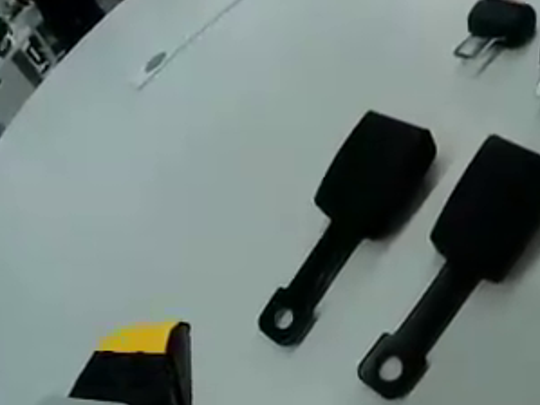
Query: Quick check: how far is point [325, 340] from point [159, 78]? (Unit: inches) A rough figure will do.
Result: Around 14 inches, point to point.
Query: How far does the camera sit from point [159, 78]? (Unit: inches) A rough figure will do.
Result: I'd say 17 inches.
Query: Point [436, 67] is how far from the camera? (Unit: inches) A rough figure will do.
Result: It's about 10 inches away.
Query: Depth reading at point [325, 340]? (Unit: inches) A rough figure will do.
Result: Somewhere near 8 inches.
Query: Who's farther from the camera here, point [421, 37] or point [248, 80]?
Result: Point [248, 80], I'd say.
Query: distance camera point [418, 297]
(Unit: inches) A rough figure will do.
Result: 7 inches or so.
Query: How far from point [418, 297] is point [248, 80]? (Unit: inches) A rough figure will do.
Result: Around 10 inches, point to point.
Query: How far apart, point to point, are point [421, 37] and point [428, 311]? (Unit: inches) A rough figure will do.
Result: 9 inches
